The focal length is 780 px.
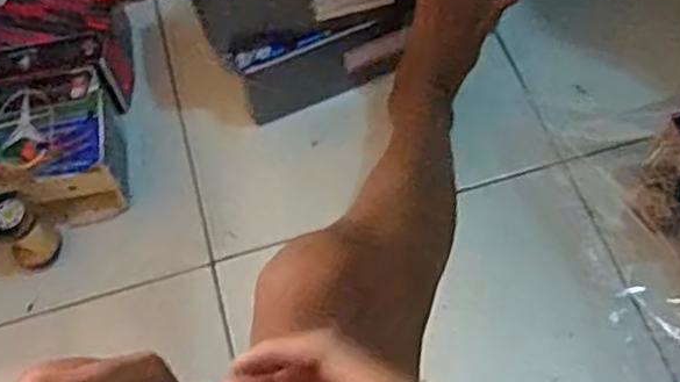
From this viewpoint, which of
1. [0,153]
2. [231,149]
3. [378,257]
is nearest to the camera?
[378,257]

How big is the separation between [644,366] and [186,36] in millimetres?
633

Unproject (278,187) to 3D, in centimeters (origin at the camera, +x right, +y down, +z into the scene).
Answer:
(-6.8, -0.4, 86.0)

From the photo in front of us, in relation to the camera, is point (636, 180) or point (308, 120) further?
point (308, 120)

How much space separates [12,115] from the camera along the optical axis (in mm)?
796

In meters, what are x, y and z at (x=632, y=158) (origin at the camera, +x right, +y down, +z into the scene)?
(0.293, -0.033, 0.779)

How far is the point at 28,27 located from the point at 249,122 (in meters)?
0.268

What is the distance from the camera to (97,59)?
32.87 inches

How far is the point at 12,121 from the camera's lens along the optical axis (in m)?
0.793

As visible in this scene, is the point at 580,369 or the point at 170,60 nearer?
the point at 580,369

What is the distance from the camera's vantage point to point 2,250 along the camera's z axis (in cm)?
81.6

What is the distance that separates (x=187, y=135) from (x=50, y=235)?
184 mm

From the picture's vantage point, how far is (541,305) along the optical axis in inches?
32.71

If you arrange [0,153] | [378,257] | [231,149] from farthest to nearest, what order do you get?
[231,149]
[0,153]
[378,257]

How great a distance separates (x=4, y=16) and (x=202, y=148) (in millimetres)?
267

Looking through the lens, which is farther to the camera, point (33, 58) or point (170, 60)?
point (170, 60)

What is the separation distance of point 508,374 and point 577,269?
0.447 feet

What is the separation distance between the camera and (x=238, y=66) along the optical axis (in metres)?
0.822

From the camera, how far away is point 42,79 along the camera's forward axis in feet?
2.695

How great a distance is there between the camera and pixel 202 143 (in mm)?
890

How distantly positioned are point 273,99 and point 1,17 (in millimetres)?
320

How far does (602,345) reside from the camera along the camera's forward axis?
78.0 cm

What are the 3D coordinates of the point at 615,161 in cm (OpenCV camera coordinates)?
(27.9, -3.0, 79.1)
